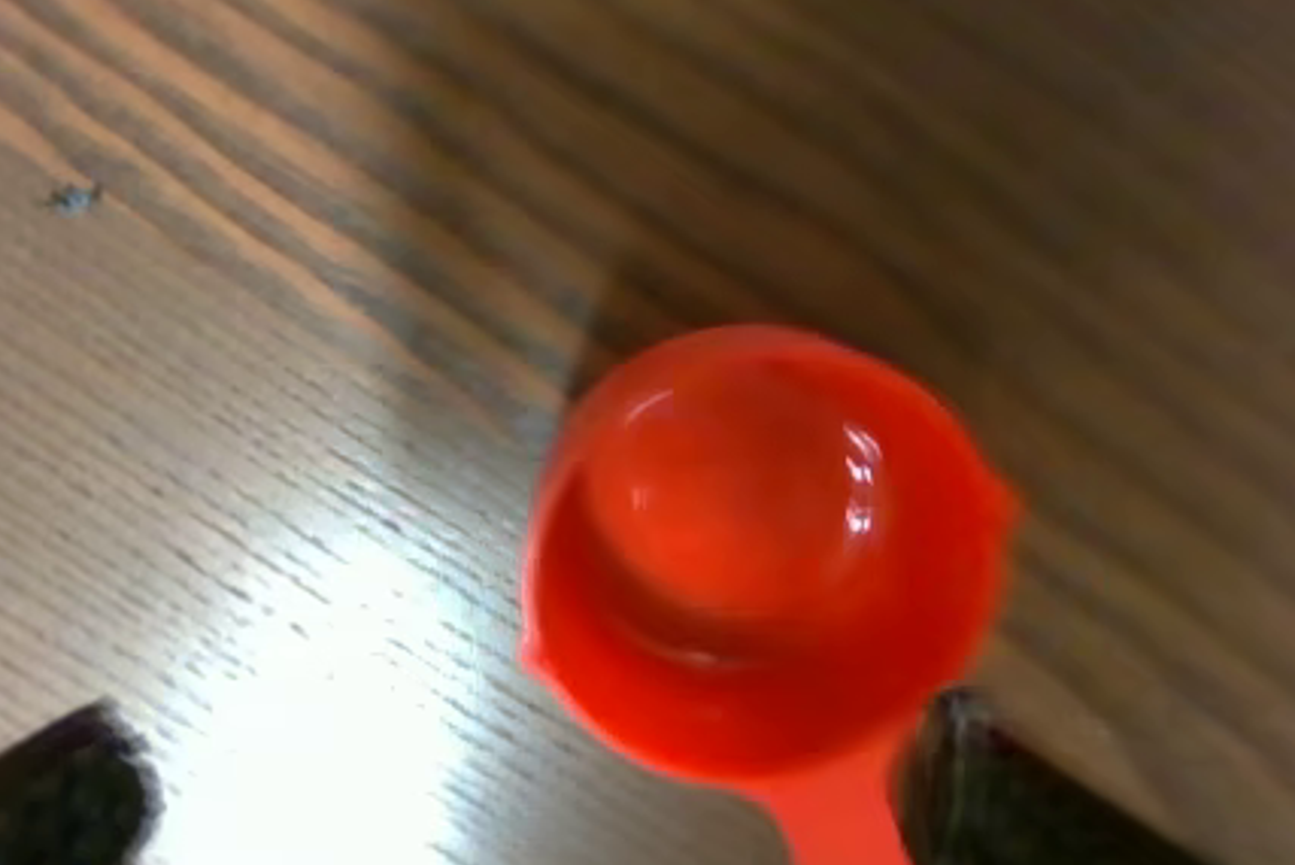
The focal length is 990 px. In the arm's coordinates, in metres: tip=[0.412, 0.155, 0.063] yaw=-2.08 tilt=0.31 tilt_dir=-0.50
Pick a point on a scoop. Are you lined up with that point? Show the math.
Scoop: at (774, 520)
Spot straight below the gripper: (532, 580)
Gap right in the image ≈ 0.040 m
Gap up in the image ≈ 0.009 m
Image right, in the arm's axes = (cos(yaw), sin(yaw)) = (cos(-2.08), sin(-2.08)) = (-0.487, -0.873)
Image up, in the arm's axes = (-sin(yaw), cos(yaw)) = (0.873, -0.487)
Move = gap right × image right + gap up × image up = 0.040 × (-0.487, -0.873) + 0.009 × (0.873, -0.487) = (-0.012, -0.039) m
Target = tip + move = (0.412, 0.155) + (-0.012, -0.039) = (0.400, 0.116) m
Length of the move = √((-0.012)² + (-0.039)²) = 0.041 m
Lined up (within 0.02 m)? 0.041 ≥ 0.02, so no
